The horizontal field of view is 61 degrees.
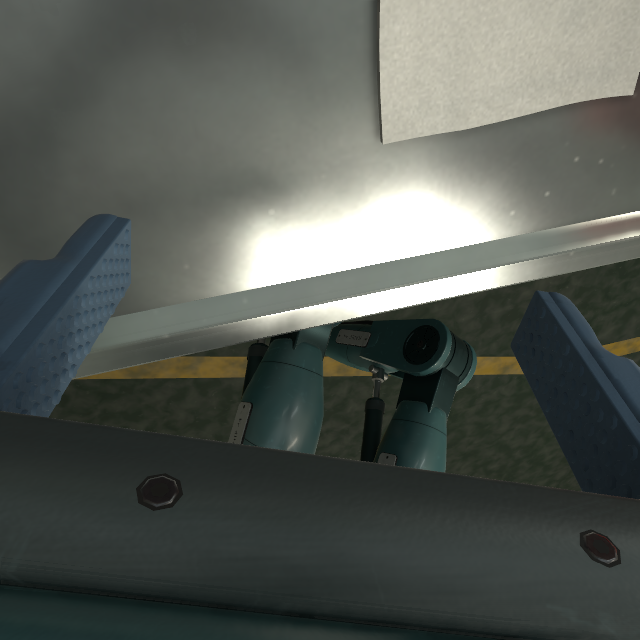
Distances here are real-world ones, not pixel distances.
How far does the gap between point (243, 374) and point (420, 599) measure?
1399 mm

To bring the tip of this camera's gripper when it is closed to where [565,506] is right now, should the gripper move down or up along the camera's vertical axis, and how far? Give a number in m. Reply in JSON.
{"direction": "down", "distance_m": 0.033}

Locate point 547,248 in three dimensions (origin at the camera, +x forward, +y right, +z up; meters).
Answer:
(0.364, 0.152, 0.048)

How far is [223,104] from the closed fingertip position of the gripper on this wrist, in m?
0.155

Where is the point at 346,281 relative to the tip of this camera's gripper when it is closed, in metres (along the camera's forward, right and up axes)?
(0.191, 0.013, 0.015)

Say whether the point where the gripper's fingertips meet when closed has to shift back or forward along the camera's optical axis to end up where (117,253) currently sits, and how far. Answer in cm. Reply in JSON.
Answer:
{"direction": "back", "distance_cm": 2.1}

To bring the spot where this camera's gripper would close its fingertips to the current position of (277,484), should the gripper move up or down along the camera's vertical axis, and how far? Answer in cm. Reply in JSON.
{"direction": "down", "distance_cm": 2.8}

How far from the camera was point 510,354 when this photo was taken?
163.5cm

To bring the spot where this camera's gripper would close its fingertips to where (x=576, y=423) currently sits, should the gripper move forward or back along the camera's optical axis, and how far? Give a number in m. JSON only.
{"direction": "back", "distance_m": 0.031}

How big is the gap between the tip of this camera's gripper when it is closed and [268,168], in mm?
157

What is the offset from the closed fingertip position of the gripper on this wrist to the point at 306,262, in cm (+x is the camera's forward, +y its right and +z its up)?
(17.8, -1.2, 2.5)

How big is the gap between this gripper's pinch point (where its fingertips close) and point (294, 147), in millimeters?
157

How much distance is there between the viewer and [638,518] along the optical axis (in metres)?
0.068

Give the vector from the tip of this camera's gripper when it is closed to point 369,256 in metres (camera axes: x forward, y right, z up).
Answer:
(0.186, 0.027, 0.030)

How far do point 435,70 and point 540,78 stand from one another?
2.41 inches

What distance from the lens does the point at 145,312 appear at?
0.325 meters

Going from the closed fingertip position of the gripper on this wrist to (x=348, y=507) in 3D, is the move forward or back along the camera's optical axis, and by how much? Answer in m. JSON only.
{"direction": "back", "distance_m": 0.091}

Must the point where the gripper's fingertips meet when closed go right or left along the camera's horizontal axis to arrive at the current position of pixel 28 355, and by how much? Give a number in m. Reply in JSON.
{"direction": "left", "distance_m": 0.053}

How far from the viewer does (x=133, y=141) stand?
0.869ft

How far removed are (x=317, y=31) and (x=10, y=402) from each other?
22.9cm
